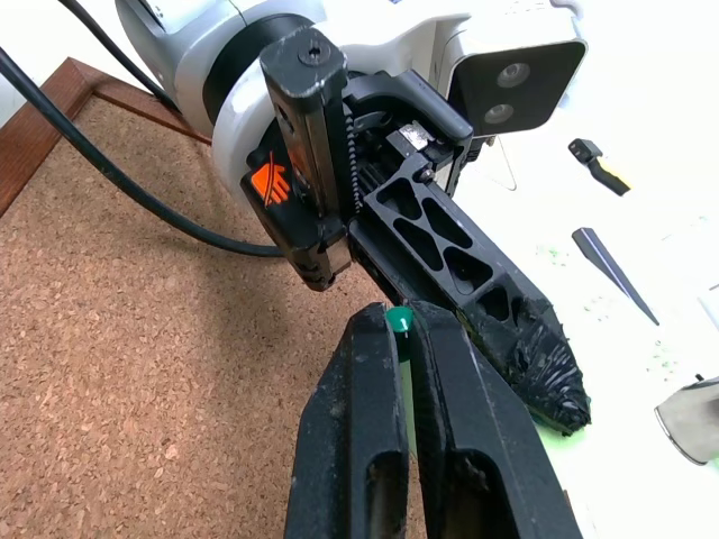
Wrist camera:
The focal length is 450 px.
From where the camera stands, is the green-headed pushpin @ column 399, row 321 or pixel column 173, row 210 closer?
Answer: green-headed pushpin @ column 399, row 321
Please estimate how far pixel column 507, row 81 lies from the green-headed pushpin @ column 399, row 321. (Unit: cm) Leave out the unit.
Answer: 8.9
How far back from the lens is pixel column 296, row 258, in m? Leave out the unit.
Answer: 0.113
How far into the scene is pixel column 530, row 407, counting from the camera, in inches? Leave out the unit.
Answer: 3.8
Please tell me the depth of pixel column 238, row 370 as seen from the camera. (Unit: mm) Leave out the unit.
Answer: 171
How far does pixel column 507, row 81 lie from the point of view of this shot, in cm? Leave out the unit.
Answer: 13.3
